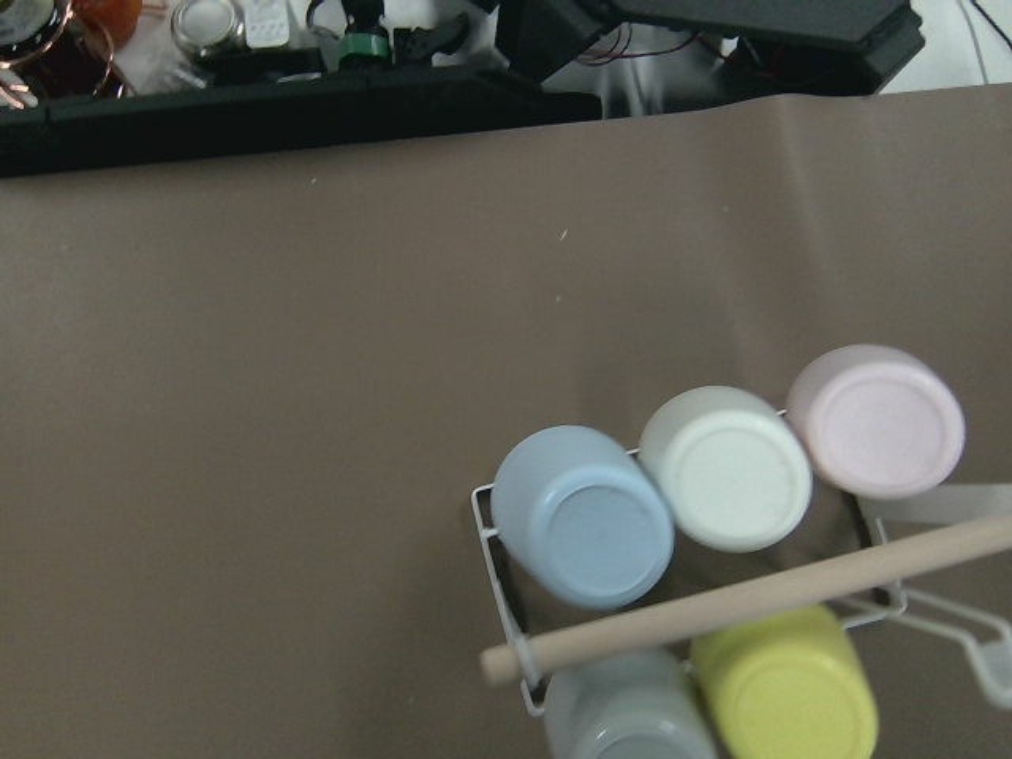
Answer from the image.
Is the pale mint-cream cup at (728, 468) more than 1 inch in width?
Yes
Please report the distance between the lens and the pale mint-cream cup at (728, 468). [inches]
That's 11.4 inches.
